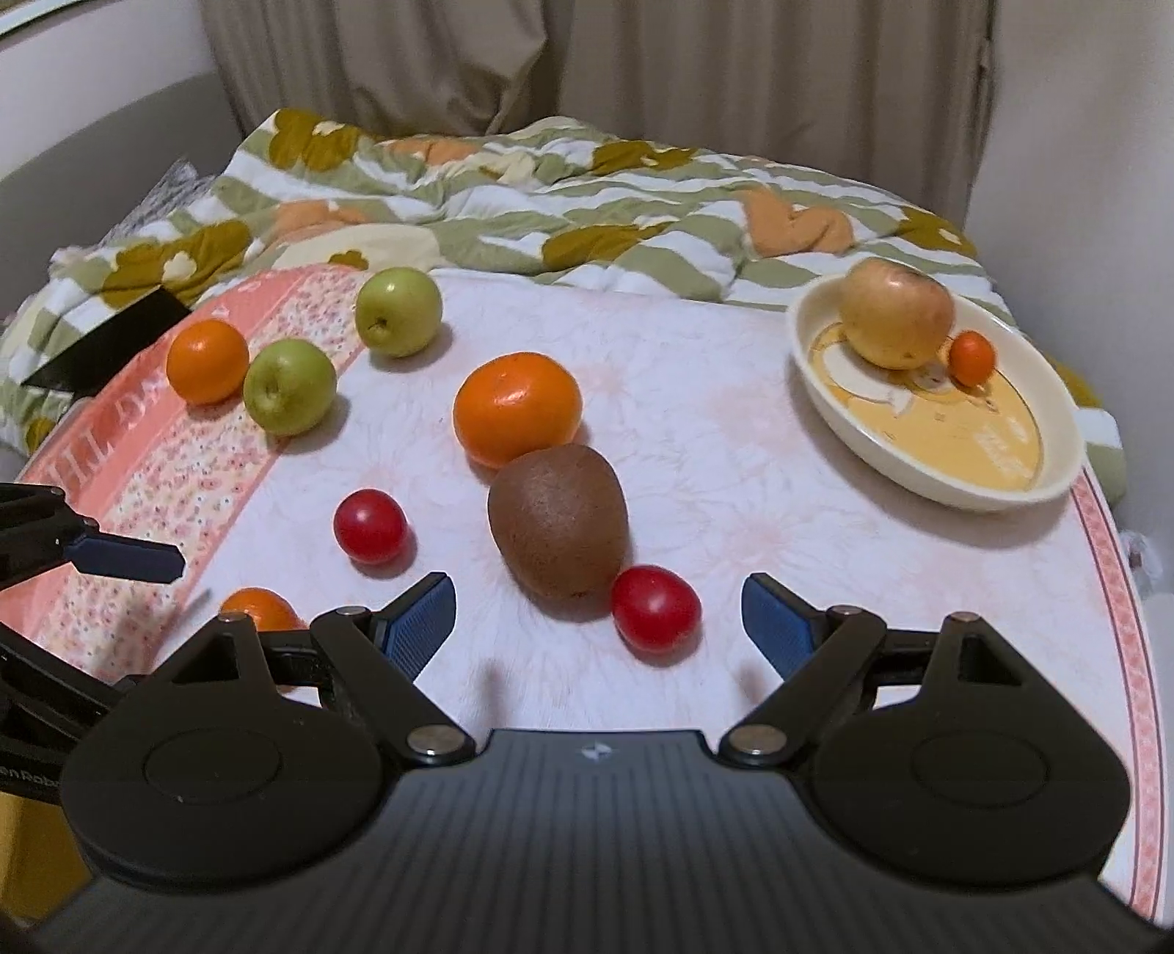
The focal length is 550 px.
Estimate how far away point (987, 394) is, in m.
0.289
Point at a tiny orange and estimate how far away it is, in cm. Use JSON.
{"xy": [971, 357], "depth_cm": 27.9}
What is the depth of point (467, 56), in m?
1.071
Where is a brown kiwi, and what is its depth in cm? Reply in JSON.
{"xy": [560, 522], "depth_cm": 19.5}
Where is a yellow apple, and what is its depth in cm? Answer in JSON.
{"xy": [897, 323], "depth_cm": 26.5}
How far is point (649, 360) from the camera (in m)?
0.314
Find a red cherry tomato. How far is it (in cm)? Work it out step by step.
Location: (655, 607)
Endpoints: (618, 634), (693, 591)
Size in pixels = sqrt((693 - 618)^2 + (634 - 591)^2) = 86 px
Real size ≈ 3.1 cm
Distance = focal length * real size / size in pixels = 550 * 3.1 / 86 = 19.8 cm
